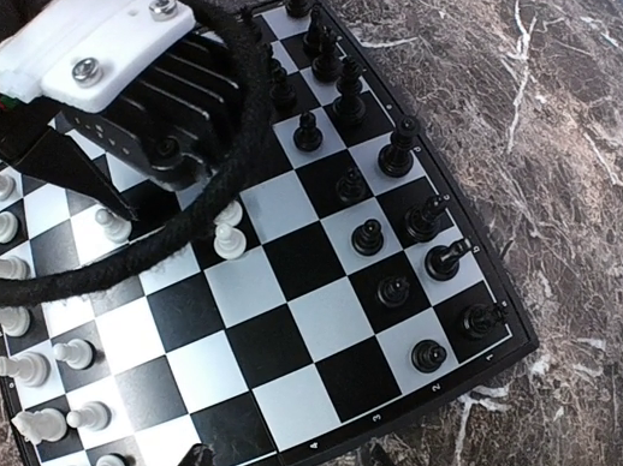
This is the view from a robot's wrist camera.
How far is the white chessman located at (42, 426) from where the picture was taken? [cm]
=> 16.9 cm
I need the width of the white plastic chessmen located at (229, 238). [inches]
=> 0.6 in
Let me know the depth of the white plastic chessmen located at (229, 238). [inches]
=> 7.8 in
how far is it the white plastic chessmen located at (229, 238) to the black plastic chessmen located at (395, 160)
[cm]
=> 9.3 cm
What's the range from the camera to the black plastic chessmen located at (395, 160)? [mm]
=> 202 mm
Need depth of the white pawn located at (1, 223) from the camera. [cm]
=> 20.9 cm
